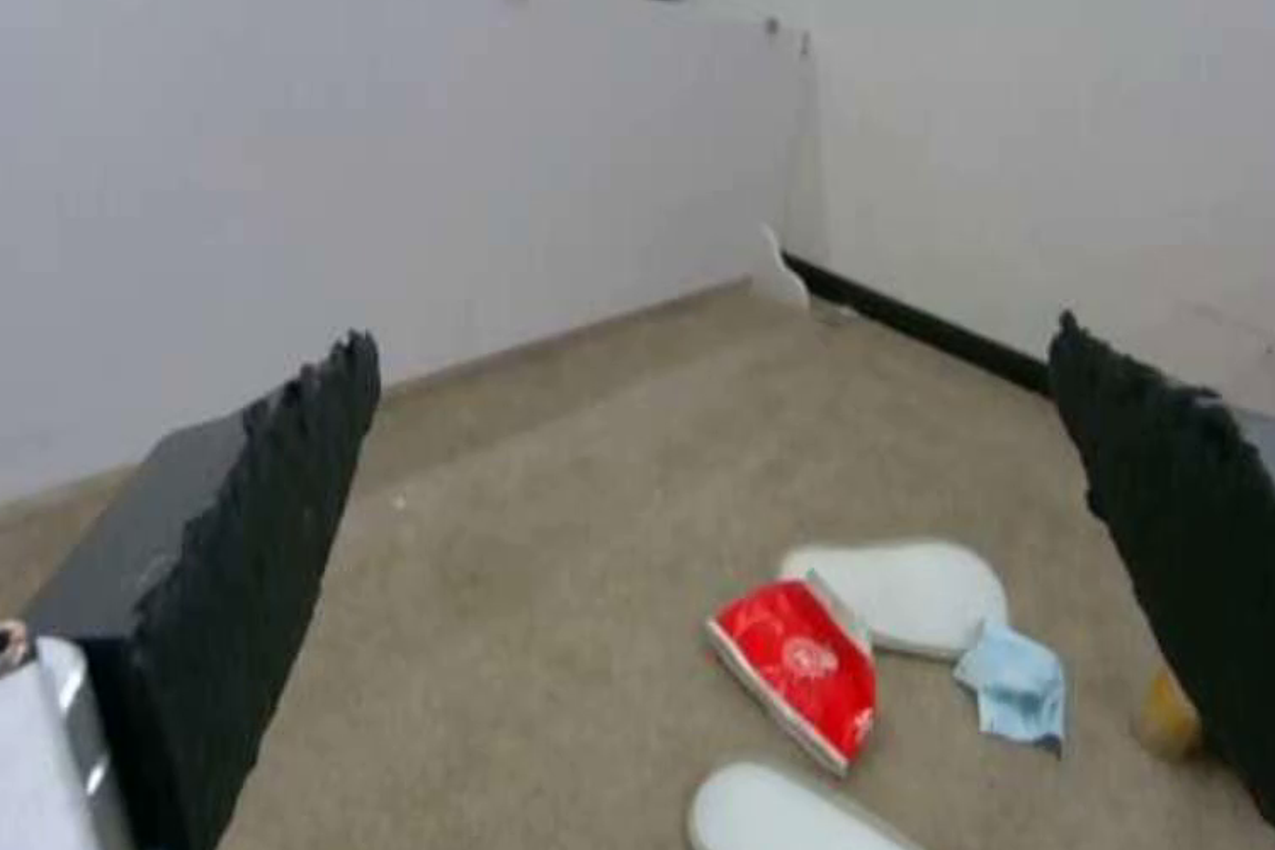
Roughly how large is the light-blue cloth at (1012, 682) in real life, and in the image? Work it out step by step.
Physical size ≈ 9.7 cm
Edges: (957, 680), (1062, 684)
Apparent size = √((1062 − 957)² + (684 − 680)²) = 105 px
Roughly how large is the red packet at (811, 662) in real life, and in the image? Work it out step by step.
Physical size ≈ 10.6 cm
Edges: (766, 706), (857, 619)
Apparent size = √((857 − 766)² + (706 − 619)²) = 126 px
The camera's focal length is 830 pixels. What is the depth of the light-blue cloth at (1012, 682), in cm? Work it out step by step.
Distance from the camera = focal length × physical size ÷ apparent size = 830 × 9.7 ÷ 105 = 76.7 cm
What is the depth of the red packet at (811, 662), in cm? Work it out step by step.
Distance from the camera = focal length × physical size ÷ apparent size = 830 × 10.6 ÷ 126 = 69.8 cm
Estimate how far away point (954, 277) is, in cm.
161.5
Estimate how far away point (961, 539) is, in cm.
105.4
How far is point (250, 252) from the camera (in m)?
0.87
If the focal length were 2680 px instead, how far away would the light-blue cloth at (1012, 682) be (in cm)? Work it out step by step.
Distance from the camera = focal length × physical size ÷ apparent size = 2680 × 9.7 ÷ 105 = 247.6 cm
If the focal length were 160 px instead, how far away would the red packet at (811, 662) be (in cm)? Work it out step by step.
Distance from the camera = focal length × physical size ÷ apparent size = 160 × 10.6 ÷ 126 = 13.5 cm
